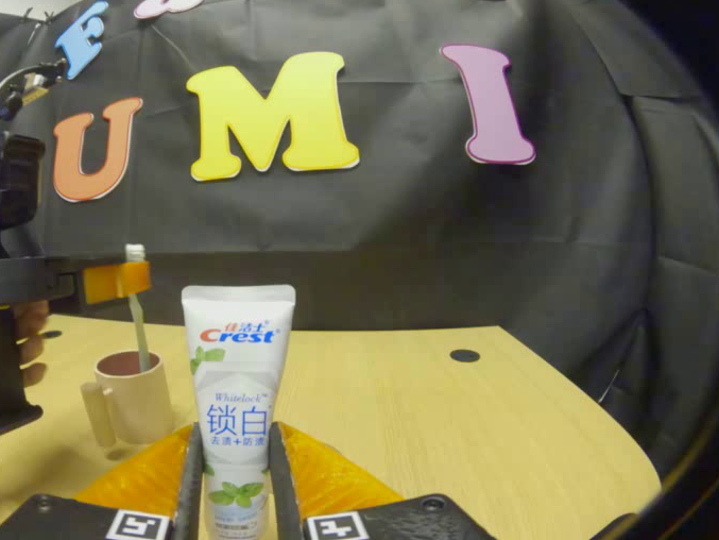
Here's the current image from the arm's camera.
(1) How far from the camera would you say the spot at [390, 51] is?
Solution: 59.1 cm.
(2) What's the length of the vector from the spot at [383, 175] to the spot at [390, 51]?
Solution: 33.3 cm.
(3) Estimate the distance from the camera to the spot at [364, 354].
Solution: 56.8 cm.
(4) How far is the spot at [486, 250] from the spot at [347, 119]?
Solution: 38.2 cm.
(5) Given 100 cm, is the spot at [347, 119] nearer the camera than that?
Solution: Yes.
(6) does the spot at [383, 175] sit further than 100 cm away from the lens
Solution: No.
